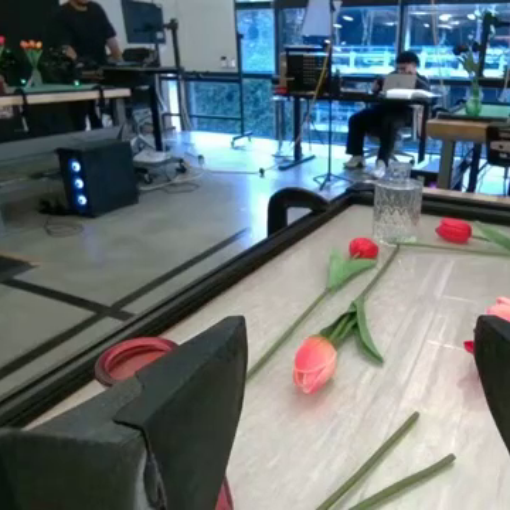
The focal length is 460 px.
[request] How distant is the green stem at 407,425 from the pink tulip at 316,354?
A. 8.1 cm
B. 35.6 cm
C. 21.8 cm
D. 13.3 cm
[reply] A
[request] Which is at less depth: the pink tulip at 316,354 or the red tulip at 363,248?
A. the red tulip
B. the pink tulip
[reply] B
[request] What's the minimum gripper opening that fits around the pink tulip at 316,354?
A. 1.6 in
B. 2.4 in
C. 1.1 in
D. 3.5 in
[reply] A
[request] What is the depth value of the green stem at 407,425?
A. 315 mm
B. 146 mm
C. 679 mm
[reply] A
